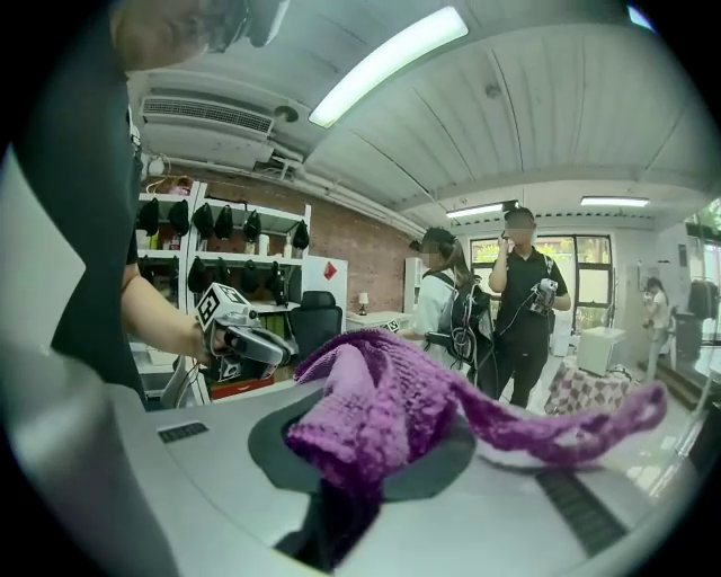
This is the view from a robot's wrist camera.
**Question:** Estimate the camera's range to pixel x=375, y=264.
**Answer:** 3.50m

**Question:** Give the depth of pixel x=236, y=241 relative to the camera.
**Answer:** 1.77m

**Question:** Looking at this photo, what's the depth of pixel x=230, y=168?
**Answer:** 1.48m

**Question:** how far away is pixel x=392, y=268 from the camera in this shot
**Answer:** 3.87m

**Question:** Find the distance between pixel x=240, y=262 and the camera.
**Answer:** 1.38m

**Question:** For this image, determine the depth of pixel x=362, y=296.
**Answer:** 3.12m

**Question:** In three-dimensional space, how far apart are pixel x=384, y=179 and pixel x=236, y=241?
**Answer:** 2.45m

**Question:** please estimate depth for pixel x=384, y=179
**Answer:** 2.58m

